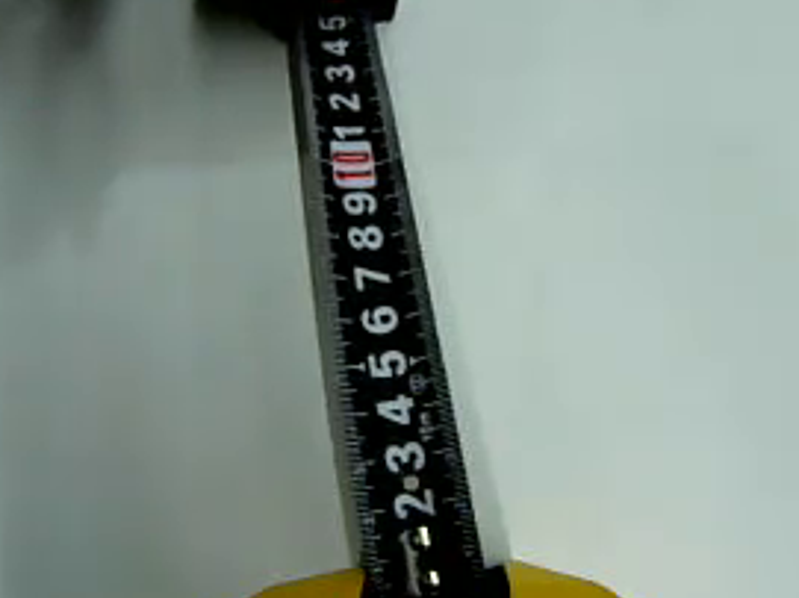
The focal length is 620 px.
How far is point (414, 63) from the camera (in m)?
0.16
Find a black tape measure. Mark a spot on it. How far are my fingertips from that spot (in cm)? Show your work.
Where the fingertips would meet: pixel (457, 539), depth ≈ 12.5 cm
Black tape measure: pixel (390, 407), depth ≈ 11.8 cm
Ahead = object depth - fingertip depth = 11.8 - 12.5 = -0.7 cm
Right of the fingertips ≈ -1.3 cm
Down from the fingertips ≈ -3.2 cm
Total distance = √(ahead² + right² + down²) = √((-0.7)² + (-1.3)² + (-3.2)²) = 3.5 cm
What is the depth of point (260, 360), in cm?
13.8
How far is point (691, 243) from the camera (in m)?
0.14
